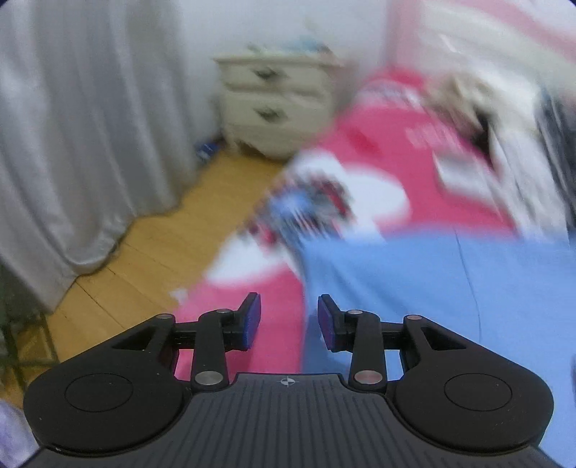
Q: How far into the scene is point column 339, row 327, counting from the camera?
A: 3.8 inches
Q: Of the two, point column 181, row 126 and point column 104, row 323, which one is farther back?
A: Point column 181, row 126
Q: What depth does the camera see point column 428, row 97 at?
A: 22.6 inches
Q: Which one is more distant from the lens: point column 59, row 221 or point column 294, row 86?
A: Point column 294, row 86
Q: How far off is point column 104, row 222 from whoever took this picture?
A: 33.3 inches
